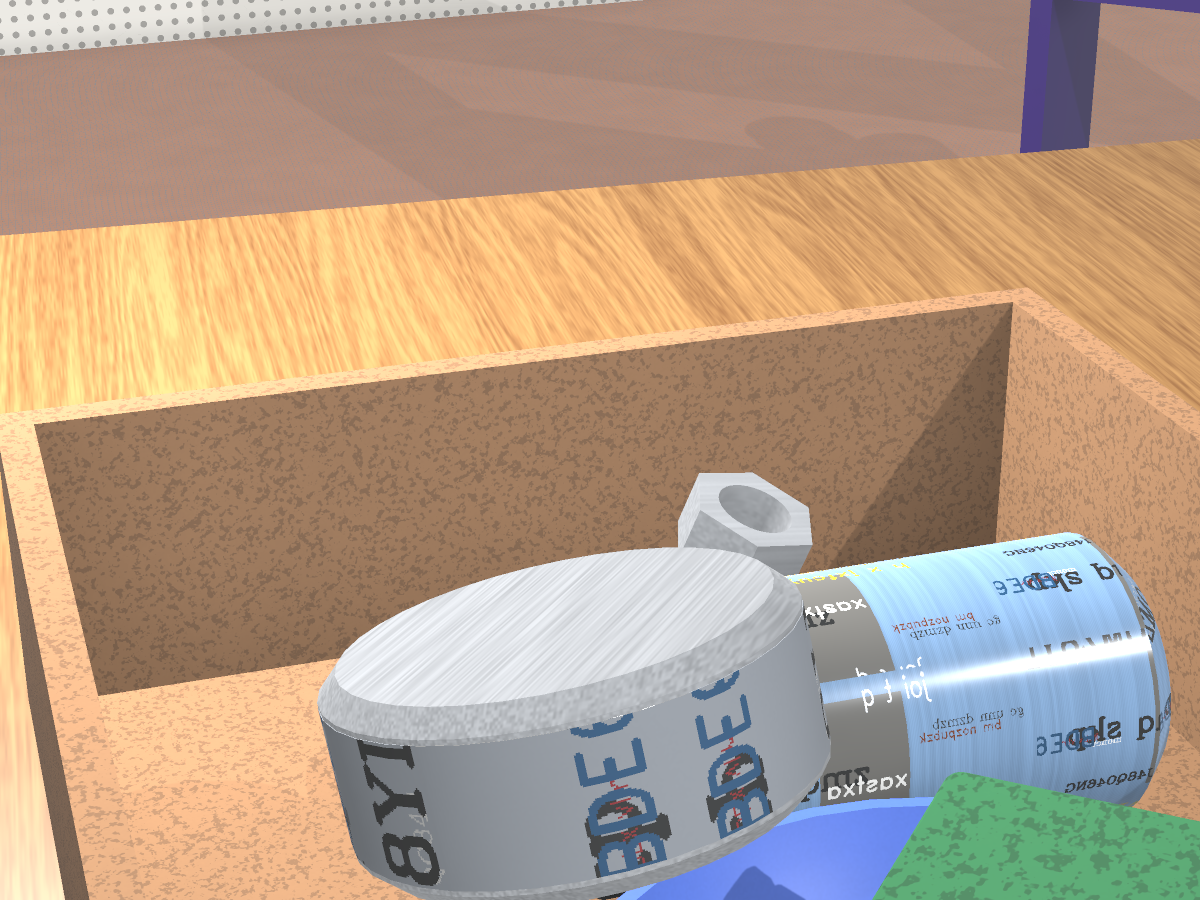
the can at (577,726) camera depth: 360 millimetres
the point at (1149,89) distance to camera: 3435 millimetres
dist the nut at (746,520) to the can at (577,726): 160 millimetres
